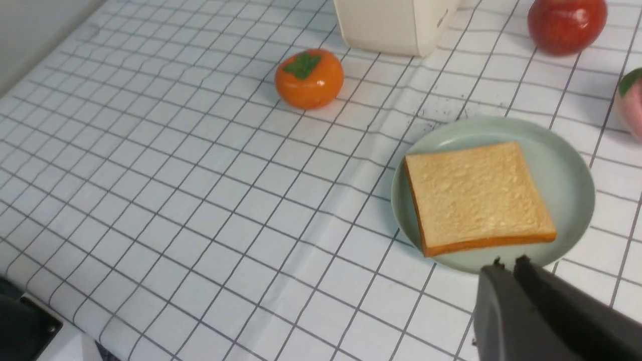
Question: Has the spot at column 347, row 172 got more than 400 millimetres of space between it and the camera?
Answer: Yes.

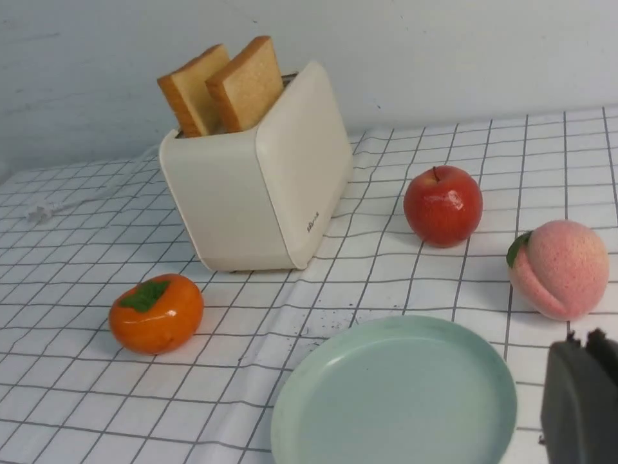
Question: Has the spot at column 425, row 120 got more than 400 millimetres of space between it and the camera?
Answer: Yes.

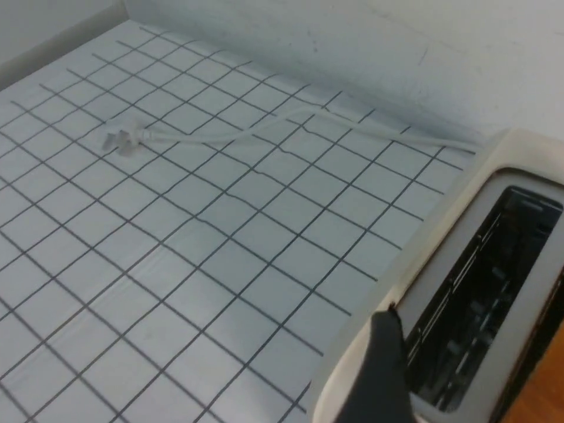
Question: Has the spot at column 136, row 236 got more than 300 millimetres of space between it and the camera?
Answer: Yes.

